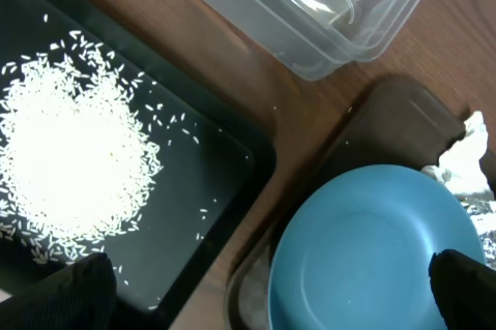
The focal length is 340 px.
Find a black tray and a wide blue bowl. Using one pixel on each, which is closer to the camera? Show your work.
Black tray: at (221, 171), depth ≈ 29.1 cm
Wide blue bowl: at (382, 217), depth ≈ 32.3 cm
Depths: 29.1 < 32.3
Closer: black tray
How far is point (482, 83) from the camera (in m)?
0.384
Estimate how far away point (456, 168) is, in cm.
34.1
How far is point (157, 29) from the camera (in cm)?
29.2
